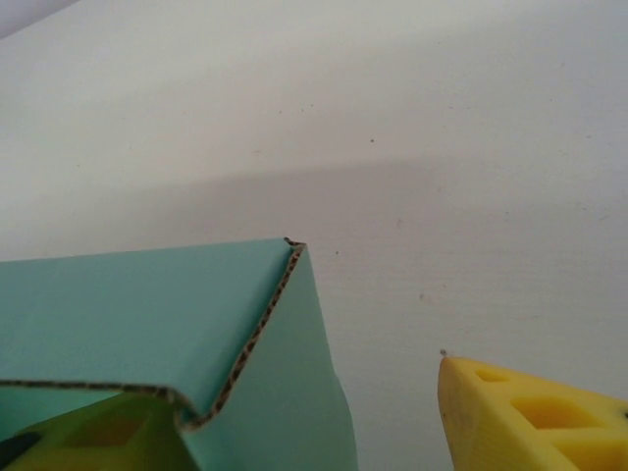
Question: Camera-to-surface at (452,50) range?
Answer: roughly 16.6cm

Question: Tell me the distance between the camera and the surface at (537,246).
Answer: roughly 12.3cm

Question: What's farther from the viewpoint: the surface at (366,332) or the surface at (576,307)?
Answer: the surface at (366,332)

